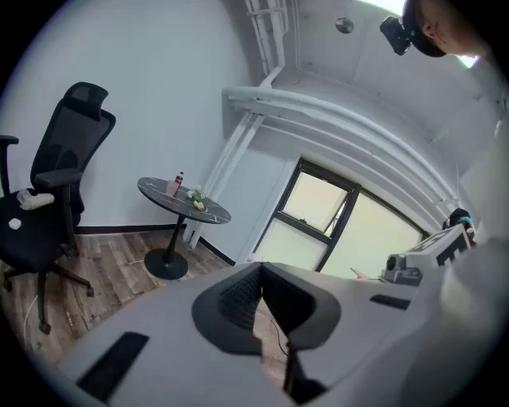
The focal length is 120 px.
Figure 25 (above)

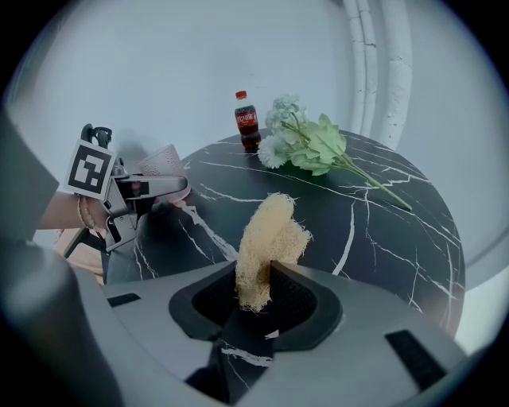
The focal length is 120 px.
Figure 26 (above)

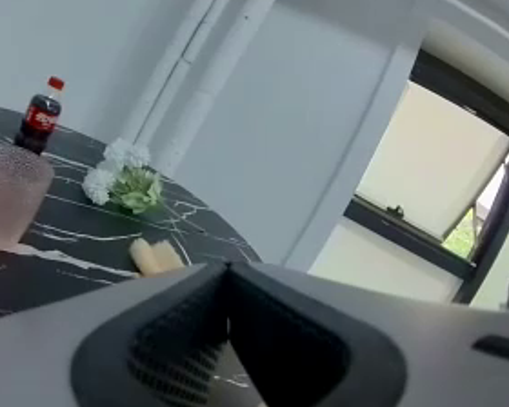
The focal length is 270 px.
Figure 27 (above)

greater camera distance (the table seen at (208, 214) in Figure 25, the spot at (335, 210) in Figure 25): spot at (335, 210) in Figure 25
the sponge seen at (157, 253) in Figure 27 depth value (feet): 1.3
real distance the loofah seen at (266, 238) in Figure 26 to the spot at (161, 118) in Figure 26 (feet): 3.0
